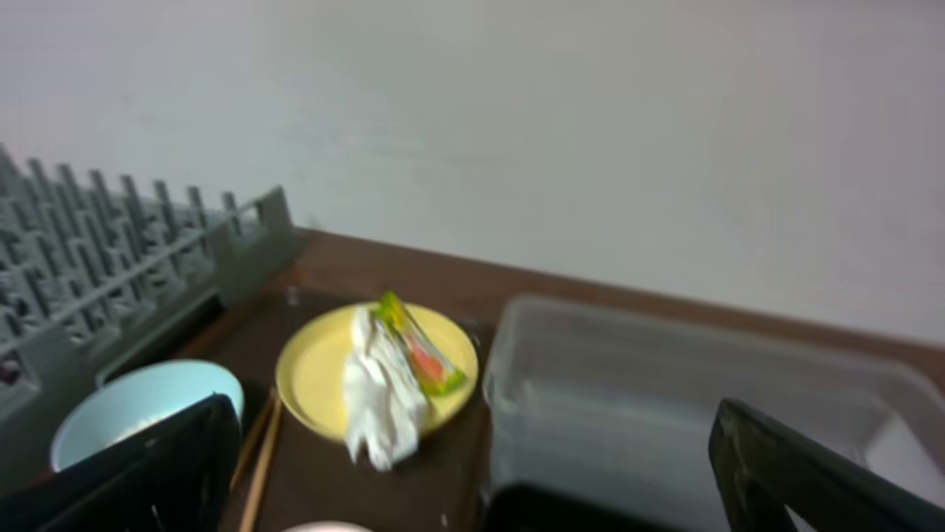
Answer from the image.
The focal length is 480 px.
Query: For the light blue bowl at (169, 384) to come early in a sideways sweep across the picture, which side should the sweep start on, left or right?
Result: left
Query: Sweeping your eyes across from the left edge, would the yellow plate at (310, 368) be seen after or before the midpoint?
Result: before
